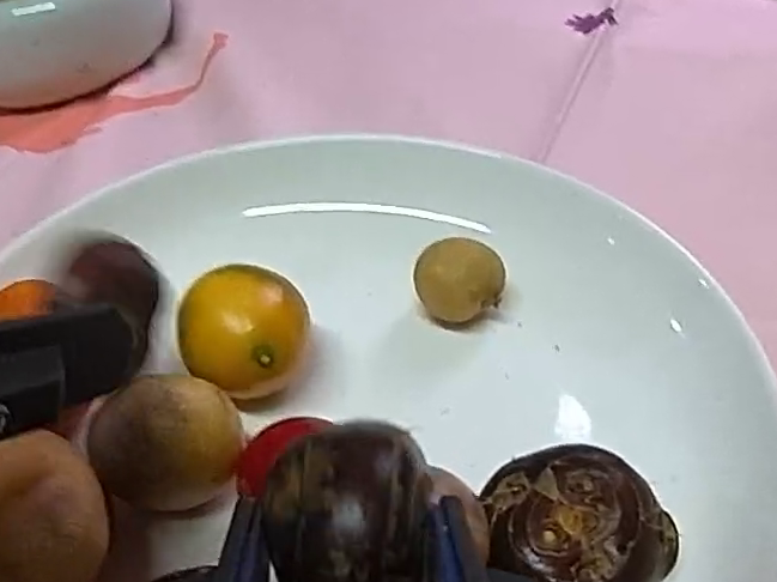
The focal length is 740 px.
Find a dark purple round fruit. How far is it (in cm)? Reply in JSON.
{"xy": [351, 549], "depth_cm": 9.8}
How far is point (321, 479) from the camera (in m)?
0.105
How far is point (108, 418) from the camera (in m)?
0.170
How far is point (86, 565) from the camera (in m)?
0.131
